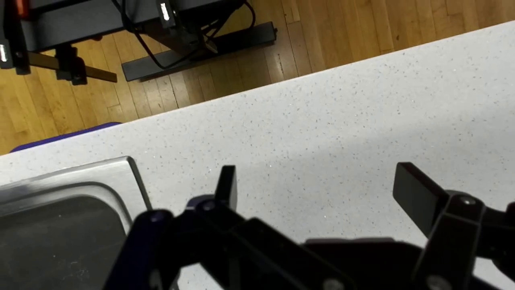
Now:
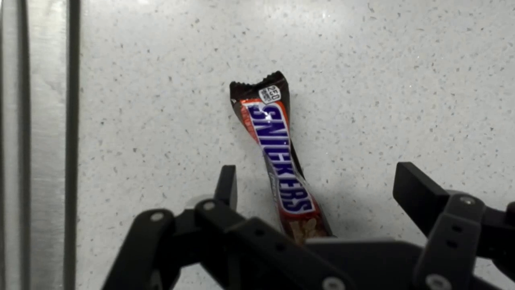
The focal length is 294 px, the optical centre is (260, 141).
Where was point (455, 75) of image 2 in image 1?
[342, 205]
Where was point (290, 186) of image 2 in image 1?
out of view
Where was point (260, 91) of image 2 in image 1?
hidden
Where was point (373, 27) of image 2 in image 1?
[293, 198]
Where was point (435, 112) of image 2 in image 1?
[340, 224]
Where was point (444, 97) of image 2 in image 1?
[341, 216]
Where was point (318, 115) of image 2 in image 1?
hidden
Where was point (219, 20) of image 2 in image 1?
hidden
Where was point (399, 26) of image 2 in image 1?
[306, 194]
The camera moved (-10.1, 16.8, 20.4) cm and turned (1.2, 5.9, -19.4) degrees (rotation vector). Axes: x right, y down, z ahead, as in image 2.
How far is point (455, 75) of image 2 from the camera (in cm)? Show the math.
Same point in image 1: (342, 205)
Lens distortion: small
Corrected for the turn = (342, 205) rotated by (-1.2, -5.9, 19.4) degrees = (285, 228)
Shift in x = 285 − 455 = -170 px
Pixels from centre = 285 − 260 = 25 px
Depth = (focal length × move right − pixels from centre × move ahead) / shift = (294 × (-10.1) − 25 × 20.4) / (-170) = (-2969.4 − 510) / (-170) = -3479.4 / (-170) = 20.5 cm
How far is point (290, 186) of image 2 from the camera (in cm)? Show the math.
Same point in image 1: out of view, so can't triangulate
Depth ≈ 17.7 cm
